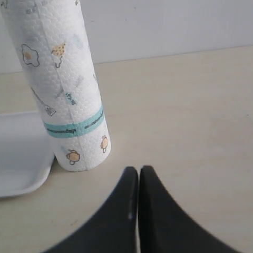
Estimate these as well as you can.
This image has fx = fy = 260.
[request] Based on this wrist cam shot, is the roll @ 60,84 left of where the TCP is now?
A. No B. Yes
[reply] B
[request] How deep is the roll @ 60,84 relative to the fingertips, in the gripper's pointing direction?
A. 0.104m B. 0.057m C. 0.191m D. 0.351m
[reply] C
